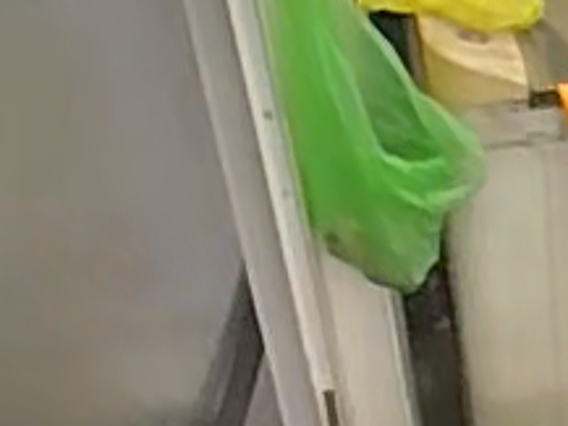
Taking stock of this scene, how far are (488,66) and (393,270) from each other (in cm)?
23.1

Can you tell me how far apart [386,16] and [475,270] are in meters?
0.307

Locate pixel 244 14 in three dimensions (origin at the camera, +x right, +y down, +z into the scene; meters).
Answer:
(-0.033, -0.178, 1.439)

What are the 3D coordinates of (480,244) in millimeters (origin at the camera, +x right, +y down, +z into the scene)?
(213, 33, 1689)

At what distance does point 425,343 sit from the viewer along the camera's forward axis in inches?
87.02

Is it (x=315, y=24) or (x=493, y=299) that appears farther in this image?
(x=493, y=299)

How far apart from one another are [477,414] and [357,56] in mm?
530

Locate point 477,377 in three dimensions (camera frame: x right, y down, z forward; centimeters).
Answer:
(22.7, 19.4, 182.4)

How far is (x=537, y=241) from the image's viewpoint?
5.377ft

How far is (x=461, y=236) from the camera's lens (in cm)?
171.1

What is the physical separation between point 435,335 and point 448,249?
0.464 metres

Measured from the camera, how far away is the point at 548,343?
170.0 centimetres

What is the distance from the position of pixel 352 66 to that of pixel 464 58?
0.429 feet

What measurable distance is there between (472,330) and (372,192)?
316 millimetres

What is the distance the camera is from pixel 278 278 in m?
1.711

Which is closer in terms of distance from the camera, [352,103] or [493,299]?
[352,103]

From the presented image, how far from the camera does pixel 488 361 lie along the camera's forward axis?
178.7 cm

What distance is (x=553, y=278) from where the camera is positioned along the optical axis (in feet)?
5.412

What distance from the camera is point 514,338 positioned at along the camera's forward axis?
1.730m

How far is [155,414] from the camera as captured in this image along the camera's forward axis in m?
2.272
